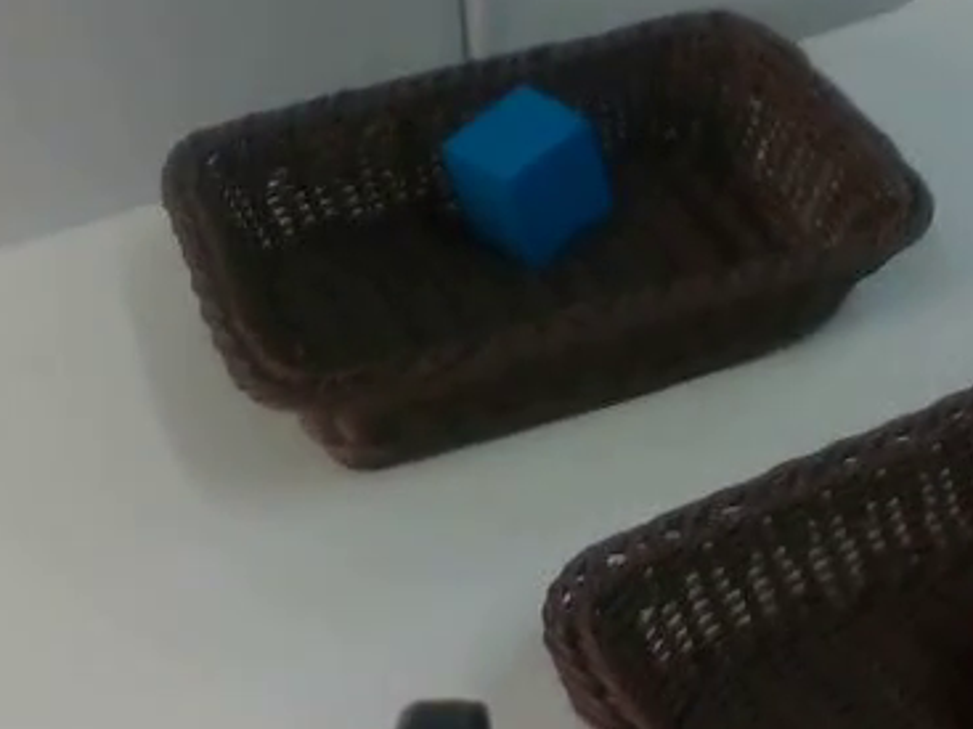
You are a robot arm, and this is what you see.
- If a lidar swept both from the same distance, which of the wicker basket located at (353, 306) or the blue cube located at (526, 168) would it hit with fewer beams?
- the blue cube
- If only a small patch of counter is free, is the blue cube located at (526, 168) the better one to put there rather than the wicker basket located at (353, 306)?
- yes
